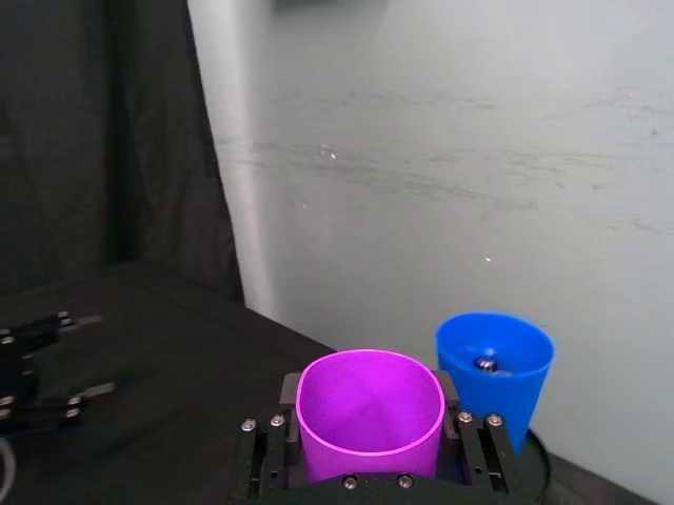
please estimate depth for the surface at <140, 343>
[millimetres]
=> roughly 549 millimetres
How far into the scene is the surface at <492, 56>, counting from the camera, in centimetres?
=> roughly 56.7 centimetres
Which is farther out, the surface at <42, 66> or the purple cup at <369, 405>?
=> the surface at <42, 66>
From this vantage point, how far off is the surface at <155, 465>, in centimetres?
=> roughly 36.9 centimetres
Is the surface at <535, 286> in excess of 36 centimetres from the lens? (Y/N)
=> Y
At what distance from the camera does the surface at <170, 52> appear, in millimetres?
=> roughly 781 millimetres
